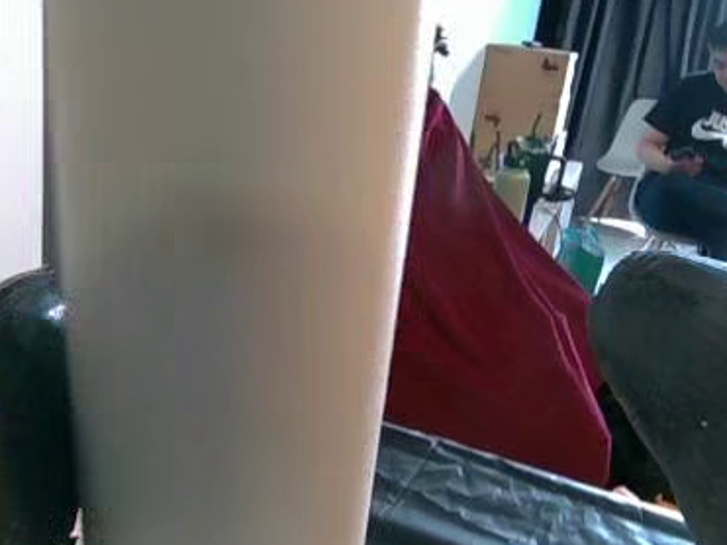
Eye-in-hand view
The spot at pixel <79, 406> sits 7.2 centimeters from the camera.
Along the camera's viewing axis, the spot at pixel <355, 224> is 6.6 centimeters out.
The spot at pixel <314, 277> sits 6.5 centimeters from the camera.
